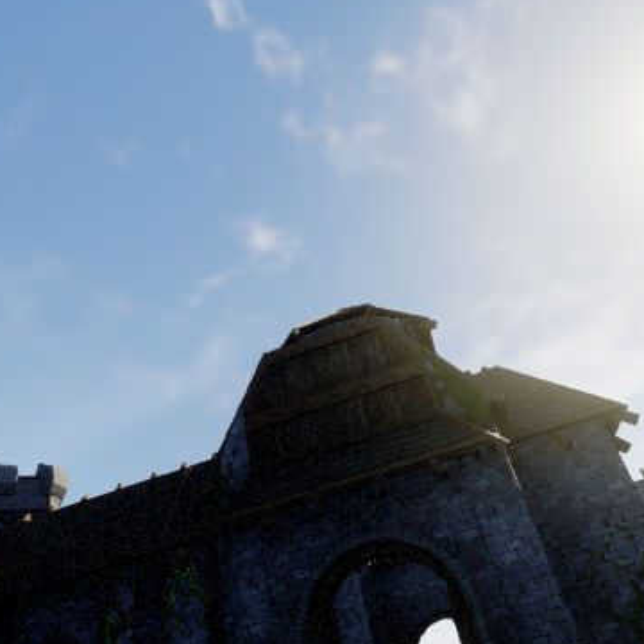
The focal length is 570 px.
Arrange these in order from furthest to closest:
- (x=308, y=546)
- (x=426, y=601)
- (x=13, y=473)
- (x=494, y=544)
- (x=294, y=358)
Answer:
(x=13, y=473) → (x=426, y=601) → (x=294, y=358) → (x=308, y=546) → (x=494, y=544)

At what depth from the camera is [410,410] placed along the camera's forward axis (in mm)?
12491

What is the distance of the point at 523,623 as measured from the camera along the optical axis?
31.0 feet

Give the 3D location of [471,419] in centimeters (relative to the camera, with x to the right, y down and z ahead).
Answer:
(320, 214, 1184)

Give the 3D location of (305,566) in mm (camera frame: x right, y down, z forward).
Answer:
(-317, 5035, 11218)

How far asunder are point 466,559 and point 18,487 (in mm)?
32442

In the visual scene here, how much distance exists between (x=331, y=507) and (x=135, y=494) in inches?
362

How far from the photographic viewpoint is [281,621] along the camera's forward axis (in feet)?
35.2

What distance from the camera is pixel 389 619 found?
2042 cm

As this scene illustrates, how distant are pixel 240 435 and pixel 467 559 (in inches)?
230

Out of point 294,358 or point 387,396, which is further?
point 294,358

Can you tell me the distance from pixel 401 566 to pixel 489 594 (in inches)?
486

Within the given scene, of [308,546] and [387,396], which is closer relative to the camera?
[308,546]

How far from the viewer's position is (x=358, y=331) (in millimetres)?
13976

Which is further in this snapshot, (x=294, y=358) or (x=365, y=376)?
(x=294, y=358)

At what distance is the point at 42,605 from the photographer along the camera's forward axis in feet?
51.8

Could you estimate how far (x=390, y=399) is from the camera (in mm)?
12791

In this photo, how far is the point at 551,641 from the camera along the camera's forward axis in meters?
9.15

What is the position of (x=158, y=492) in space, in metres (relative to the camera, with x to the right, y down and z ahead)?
(-5.12, 5.52, 17.88)

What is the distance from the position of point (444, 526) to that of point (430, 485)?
889 millimetres

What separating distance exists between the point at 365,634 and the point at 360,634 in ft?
0.57

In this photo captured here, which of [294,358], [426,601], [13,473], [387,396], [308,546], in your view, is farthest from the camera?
[13,473]

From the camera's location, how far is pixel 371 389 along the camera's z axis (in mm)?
12985
